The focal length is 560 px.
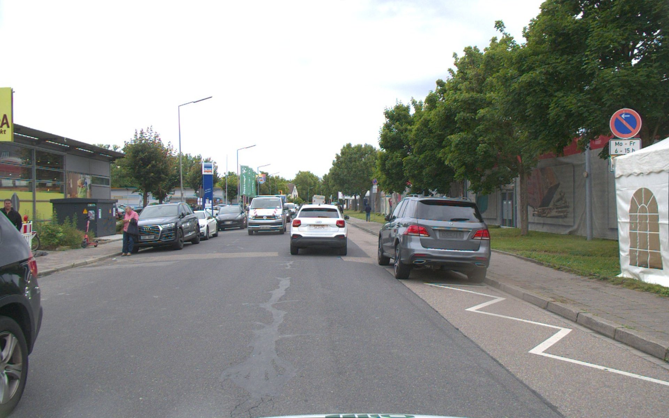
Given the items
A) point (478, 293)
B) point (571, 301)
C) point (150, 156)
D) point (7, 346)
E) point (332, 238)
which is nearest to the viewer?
point (7, 346)

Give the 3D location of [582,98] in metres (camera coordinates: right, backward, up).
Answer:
(6.11, -14.16, 2.57)

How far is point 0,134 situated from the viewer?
60.7 feet

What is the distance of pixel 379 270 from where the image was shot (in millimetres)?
13403

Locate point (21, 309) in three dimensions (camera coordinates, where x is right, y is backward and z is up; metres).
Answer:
(-2.55, -4.50, -0.79)

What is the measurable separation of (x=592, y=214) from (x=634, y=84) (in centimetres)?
936

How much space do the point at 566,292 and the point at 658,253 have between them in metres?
1.76

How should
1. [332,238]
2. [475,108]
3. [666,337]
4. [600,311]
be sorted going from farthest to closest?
[475,108] → [332,238] → [600,311] → [666,337]

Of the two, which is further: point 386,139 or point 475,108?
point 386,139

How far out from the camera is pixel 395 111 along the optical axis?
4372cm

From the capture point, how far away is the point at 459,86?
24.4 m

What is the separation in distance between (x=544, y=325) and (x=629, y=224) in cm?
464

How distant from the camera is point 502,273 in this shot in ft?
42.0

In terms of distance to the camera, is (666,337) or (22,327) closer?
(22,327)

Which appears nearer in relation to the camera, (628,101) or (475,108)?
(628,101)

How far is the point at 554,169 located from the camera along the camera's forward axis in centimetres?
2582

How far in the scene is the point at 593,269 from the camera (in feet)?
40.4

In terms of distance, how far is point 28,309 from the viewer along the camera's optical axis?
4.58 metres

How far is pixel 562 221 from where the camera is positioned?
82.4 ft

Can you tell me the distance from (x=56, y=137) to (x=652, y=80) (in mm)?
26674

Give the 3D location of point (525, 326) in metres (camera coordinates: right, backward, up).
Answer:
(2.48, -7.52, -1.54)

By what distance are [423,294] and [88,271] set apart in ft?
29.9

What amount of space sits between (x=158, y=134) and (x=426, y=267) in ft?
97.4
